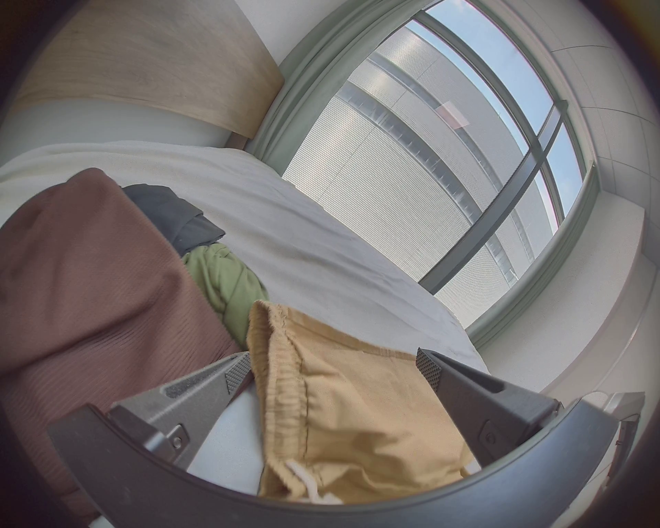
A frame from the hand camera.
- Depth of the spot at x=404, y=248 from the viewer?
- Approximately 1.26 meters
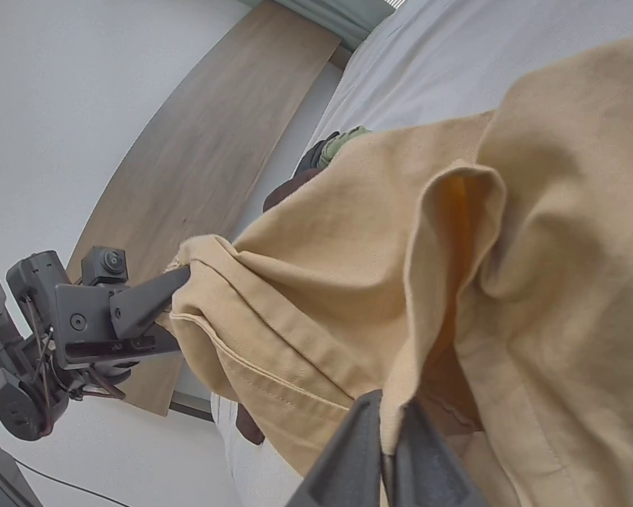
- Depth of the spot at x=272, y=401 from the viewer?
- Approximately 0.12 meters
